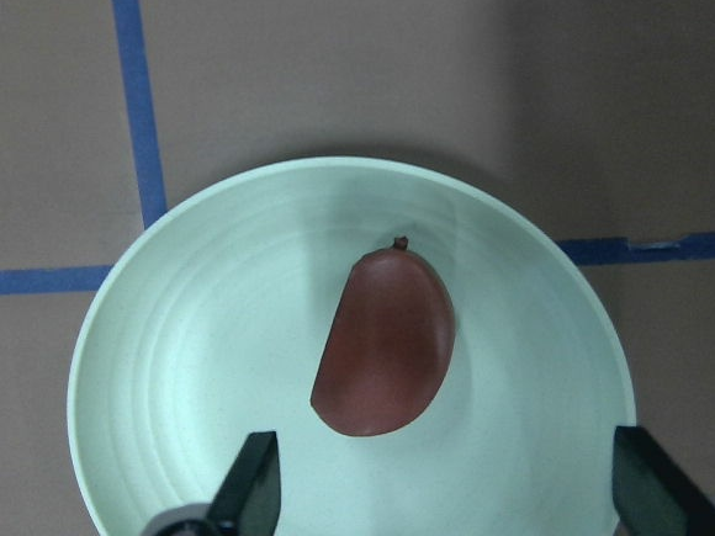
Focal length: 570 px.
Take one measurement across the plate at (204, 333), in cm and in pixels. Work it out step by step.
Actual size ≈ 18.4 cm
Edge pixels: (77, 346), (619, 346)
Size in the image = 619 - 77 = 542 px
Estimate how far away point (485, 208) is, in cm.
18.5
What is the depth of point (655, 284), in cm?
21.2
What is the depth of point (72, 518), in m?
0.24
